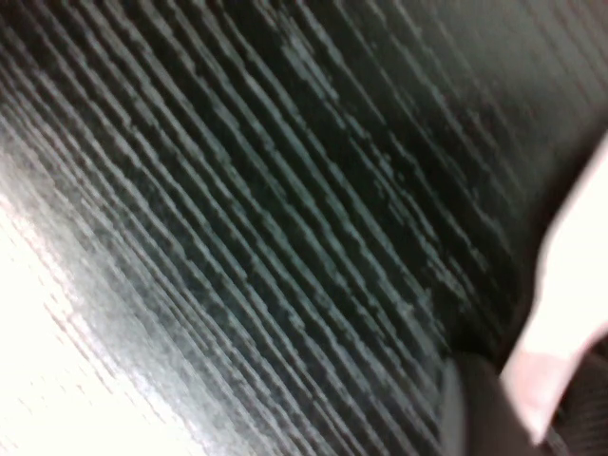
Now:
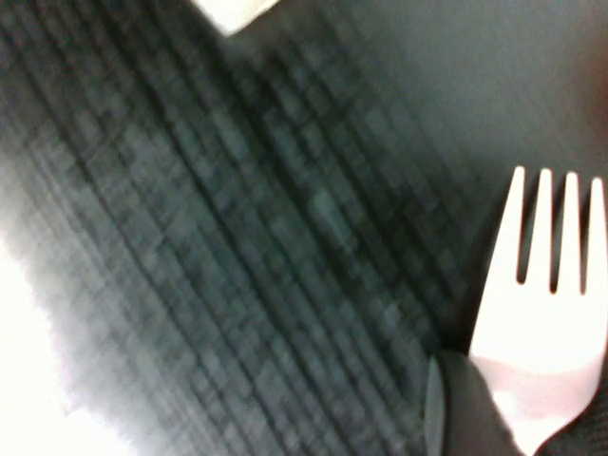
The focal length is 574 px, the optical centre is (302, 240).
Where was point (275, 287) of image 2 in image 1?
[260, 157]
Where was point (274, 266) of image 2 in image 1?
[255, 134]
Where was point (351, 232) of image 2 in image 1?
[334, 83]
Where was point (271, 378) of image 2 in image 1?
[271, 254]
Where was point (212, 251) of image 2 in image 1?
[187, 127]
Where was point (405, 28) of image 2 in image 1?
out of view
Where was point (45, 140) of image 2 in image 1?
out of view
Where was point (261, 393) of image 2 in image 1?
[263, 271]
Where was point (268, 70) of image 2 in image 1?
out of view
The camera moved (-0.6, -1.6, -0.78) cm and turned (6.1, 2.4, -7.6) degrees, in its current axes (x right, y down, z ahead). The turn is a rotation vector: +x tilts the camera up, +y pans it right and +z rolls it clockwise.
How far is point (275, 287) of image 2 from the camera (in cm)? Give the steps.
In image 1: (260, 157)
Lens distortion: small
Corrected for the turn = (260, 157) rotated by (-6.1, -2.4, 7.6) degrees = (244, 212)
Shift in y = 212 − 287 = -75 px
Pixels from centre = 212 − 240 = -28 px
Depth = (focal length × move down − pixels from centre × move ahead) ÷ shift = (574 × (-1.6) − (-28) × (-0.78)) ÷ (-75) = (-918.4 − 21.84) ÷ (-75) = -940.24 ÷ (-75) = 12.5 cm
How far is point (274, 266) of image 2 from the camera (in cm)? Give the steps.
In image 1: (255, 134)
Lens distortion: small
Corrected for the turn = (255, 134) rotated by (-6.1, -2.4, 7.6) degrees = (242, 189)
Shift in y = 189 − 266 = -77 px
Pixels from centre = 189 − 240 = -51 px
Depth = (focal length × move down − pixels from centre × move ahead) ÷ shift = (574 × (-1.6) − (-51) × (-0.78)) ÷ (-77) = (-918.4 − 39.78) ÷ (-77) = -958.18 ÷ (-77) = 12.4 cm
